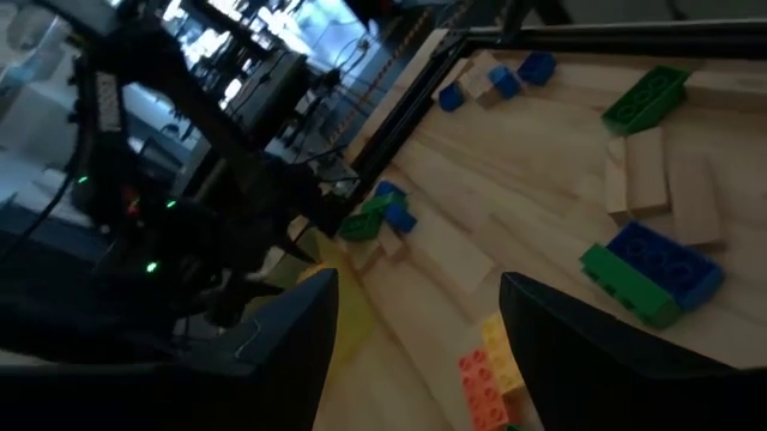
The span of the small blue block seen at (680, 269) from edge to edge is 3.0 centimetres.
Looking at the small blue block seen at (680, 269) and the orange block seen at (483, 411), the camera sits closer to the small blue block.
In the comparison between the square four-stud blue block seen at (501, 78) and the yellow block seen at (507, 372), the closer to the camera is the yellow block.
